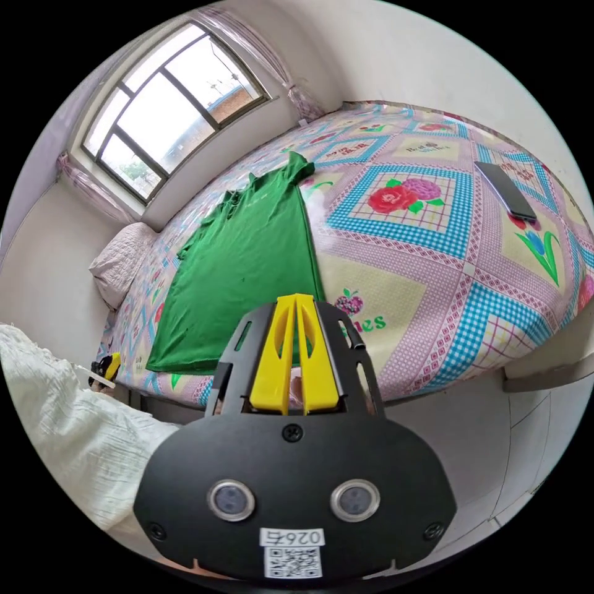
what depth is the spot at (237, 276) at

37.9 cm

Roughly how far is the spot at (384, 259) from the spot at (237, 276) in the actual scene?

29.9 cm

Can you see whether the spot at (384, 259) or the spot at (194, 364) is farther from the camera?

The spot at (194, 364)

